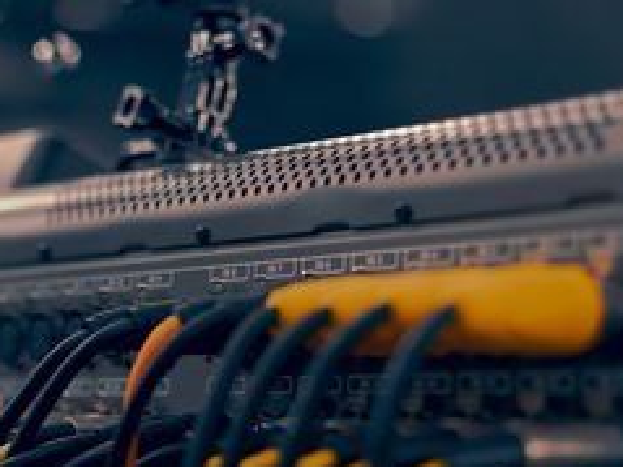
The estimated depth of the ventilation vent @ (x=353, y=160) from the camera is 1165 millimeters.
